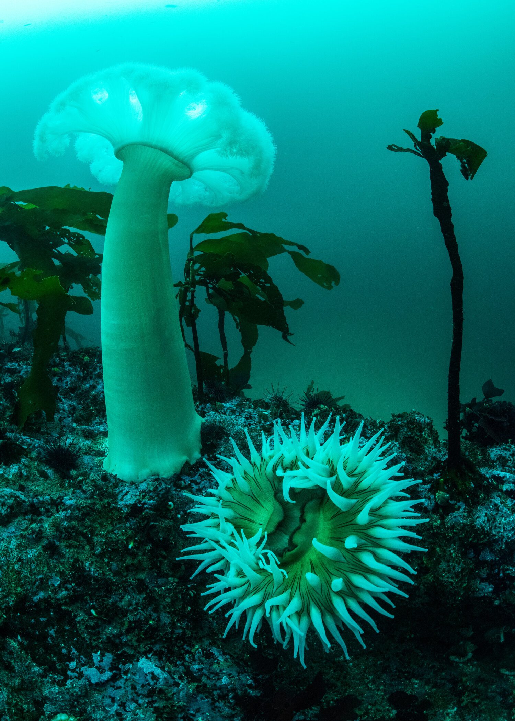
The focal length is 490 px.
Range to the black sea urchin located at (317, 400)? [mm] Roughly is fine. Say it as you would aloud. -> Seven hundred seventy-four millimetres
What distance separates the base of anemone column located at (159, 456) from the camera? [mm] Roughly is fine. Say it as you would aloud. -> Six hundred four millimetres
Estimate the distance from the camera to the spot at pixel (374, 589). [mm] Roughly is fine. Say it as you would aloud. -> Three hundred ninety-six millimetres
Is the gap between the camera and the spot at pixel (151, 240) smaller than 400 millimetres? Reply YES or NO. -> NO
